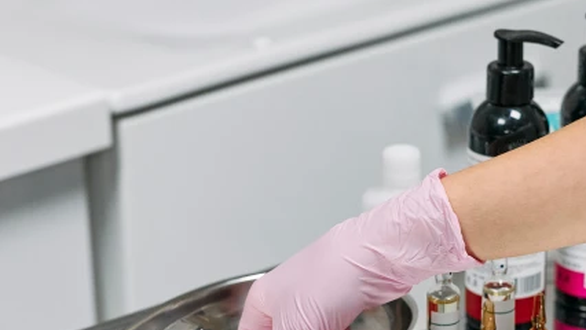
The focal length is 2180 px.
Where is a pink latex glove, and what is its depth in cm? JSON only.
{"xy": [339, 292], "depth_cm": 131.6}
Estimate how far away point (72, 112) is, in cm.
163.6
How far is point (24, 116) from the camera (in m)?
1.615
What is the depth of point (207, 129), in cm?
173.8
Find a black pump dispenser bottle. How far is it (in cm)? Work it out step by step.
Position in the image: (509, 99)
Opposite edges: (491, 157), (527, 30)
Size in pixels = sqrt((527 - 491)^2 + (157 - 30)^2) = 132 px
Actual size ≈ 8.4 cm
Depth = focal length * actual size / size in pixels = 2180 * 8.4 / 132 = 138.7 cm
